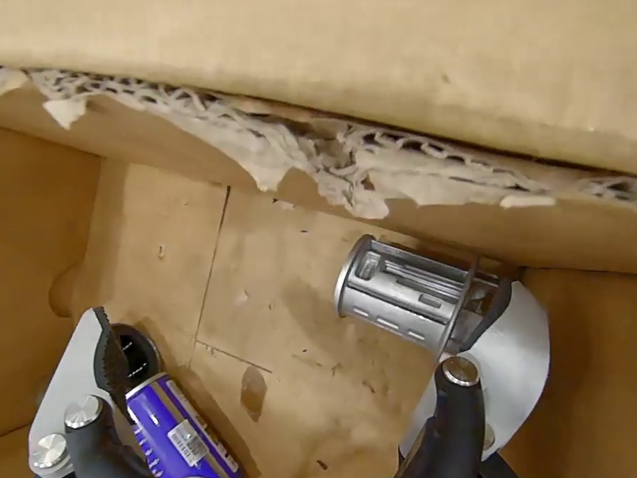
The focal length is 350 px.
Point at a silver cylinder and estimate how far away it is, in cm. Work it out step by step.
Position in the image: (399, 298)
Edges: (402, 337), (436, 259)
Apparent size = √((436 − 402)² + (337 − 259)²) = 85 px
Physical size ≈ 3.8 cm
Depth = focal length × physical size / apparent size = 350 × 3.8 / 85 = 15.6 cm
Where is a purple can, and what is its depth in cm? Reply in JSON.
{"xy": [189, 432], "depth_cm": 22.3}
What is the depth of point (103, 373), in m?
0.09
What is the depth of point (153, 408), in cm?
22.2
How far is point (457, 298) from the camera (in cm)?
14.4
